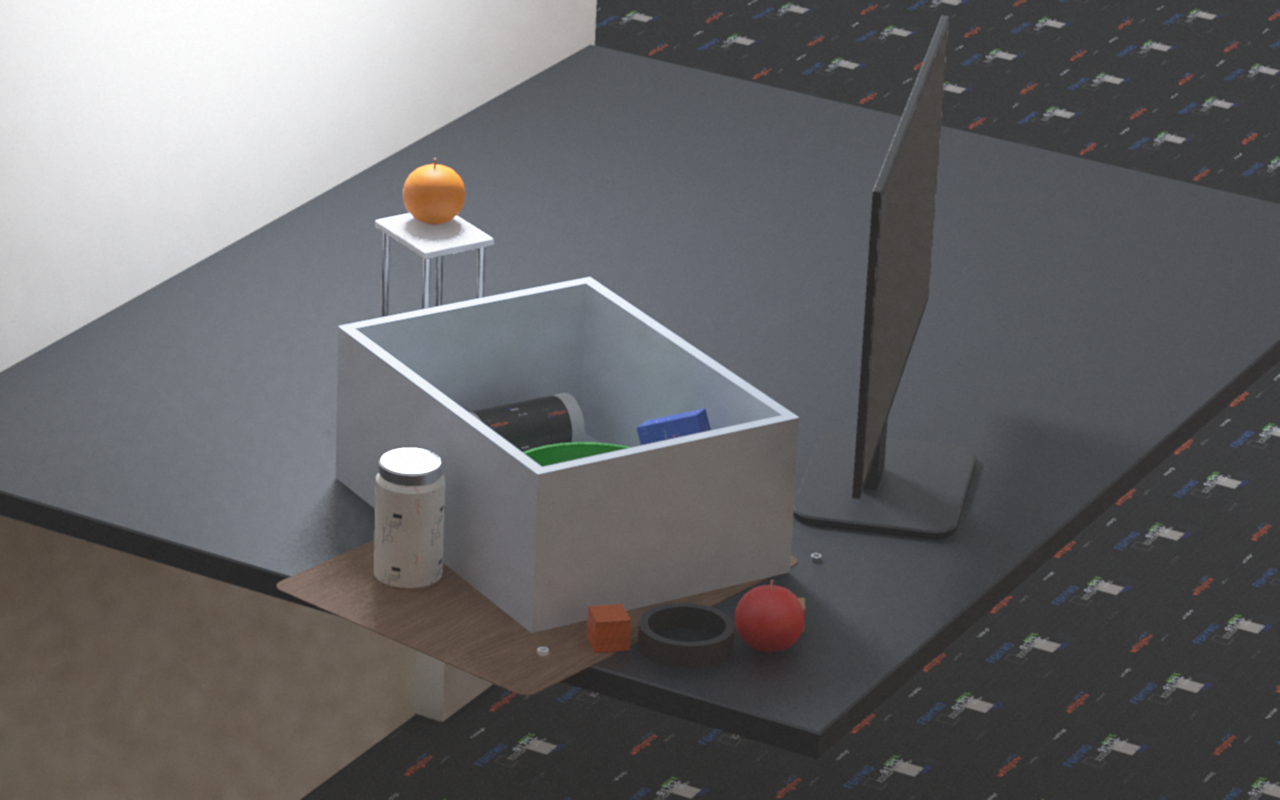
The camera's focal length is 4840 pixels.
(1) Compute the depth of the jar at (409, 519) in camera coordinates. (in meters) Tell me briefly.
Solution: Around 4.73 m.
(2) Compute the depth of the cube at (608, 628) in camera coordinates. (in meters) Tell me briefly.
Solution: Around 4.66 m.
(3) Compute the depth of the spot at pixel (612, 704) in camera coordinates. (in meters) Tell me briefly.
Solution: Around 6.31 m.
(4) Compute the depth of the spot at pixel (483, 169) in camera coordinates. (in meters) Tell me briefly.
Solution: Around 5.83 m.
